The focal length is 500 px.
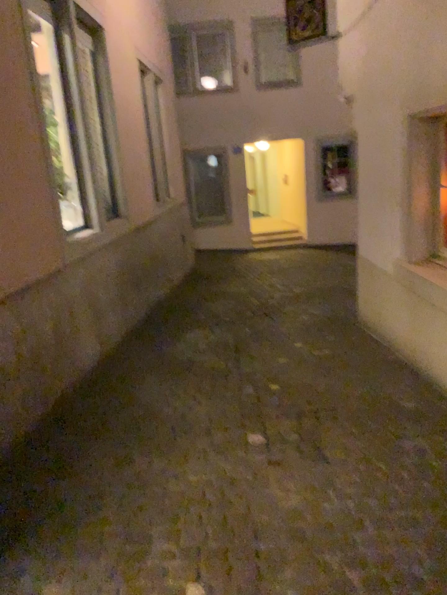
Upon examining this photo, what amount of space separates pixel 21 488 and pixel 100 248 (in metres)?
2.59

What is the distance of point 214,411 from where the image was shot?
3.28 m

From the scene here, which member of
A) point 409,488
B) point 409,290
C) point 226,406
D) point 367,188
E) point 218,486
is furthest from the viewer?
point 367,188

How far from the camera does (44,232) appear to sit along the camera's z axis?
346 cm

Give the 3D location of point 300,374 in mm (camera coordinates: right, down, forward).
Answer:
(607, 650, 3877)

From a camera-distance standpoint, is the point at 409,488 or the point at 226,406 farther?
the point at 226,406

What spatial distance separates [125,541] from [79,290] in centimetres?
238

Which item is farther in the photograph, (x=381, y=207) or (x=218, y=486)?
(x=381, y=207)

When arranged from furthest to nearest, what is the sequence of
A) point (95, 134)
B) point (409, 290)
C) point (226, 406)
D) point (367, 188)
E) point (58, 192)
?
point (95, 134)
point (367, 188)
point (58, 192)
point (409, 290)
point (226, 406)

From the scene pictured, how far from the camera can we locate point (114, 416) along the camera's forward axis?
3.29 meters

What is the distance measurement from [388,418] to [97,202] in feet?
11.1

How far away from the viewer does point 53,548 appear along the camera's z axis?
6.48ft

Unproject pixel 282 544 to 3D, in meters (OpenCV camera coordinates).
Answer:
(0.23, 0.97, 1.91)

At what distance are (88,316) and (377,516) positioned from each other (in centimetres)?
286

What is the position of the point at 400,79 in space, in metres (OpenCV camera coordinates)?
(1.24, -1.48, 3.47)

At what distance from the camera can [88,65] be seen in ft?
15.8

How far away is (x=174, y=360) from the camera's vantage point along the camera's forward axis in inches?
178

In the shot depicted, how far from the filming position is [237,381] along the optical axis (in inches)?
152

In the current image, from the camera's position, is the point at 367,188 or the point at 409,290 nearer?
the point at 409,290

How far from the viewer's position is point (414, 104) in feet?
10.8

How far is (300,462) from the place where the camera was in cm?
251

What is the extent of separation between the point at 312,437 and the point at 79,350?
6.49ft

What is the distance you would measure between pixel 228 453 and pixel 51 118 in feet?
9.49
